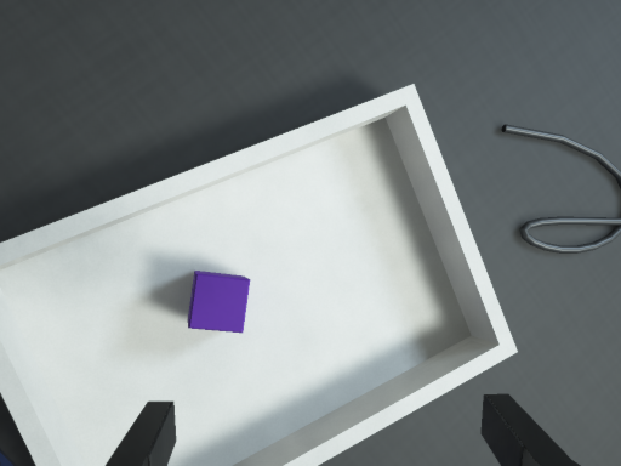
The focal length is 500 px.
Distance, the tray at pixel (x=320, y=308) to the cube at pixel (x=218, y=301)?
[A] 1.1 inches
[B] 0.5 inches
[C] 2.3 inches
[C] 2.3 inches
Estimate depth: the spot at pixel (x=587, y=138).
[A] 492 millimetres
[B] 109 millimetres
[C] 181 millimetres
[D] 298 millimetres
[D] 298 millimetres
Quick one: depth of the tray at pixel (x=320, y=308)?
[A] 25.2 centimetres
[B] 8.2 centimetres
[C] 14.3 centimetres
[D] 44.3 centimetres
[A] 25.2 centimetres
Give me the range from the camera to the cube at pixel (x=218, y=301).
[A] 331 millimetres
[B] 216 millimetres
[B] 216 millimetres
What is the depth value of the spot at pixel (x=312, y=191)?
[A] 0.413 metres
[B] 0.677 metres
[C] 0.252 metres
[C] 0.252 metres
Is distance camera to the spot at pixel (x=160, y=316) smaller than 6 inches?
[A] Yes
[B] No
[B] No
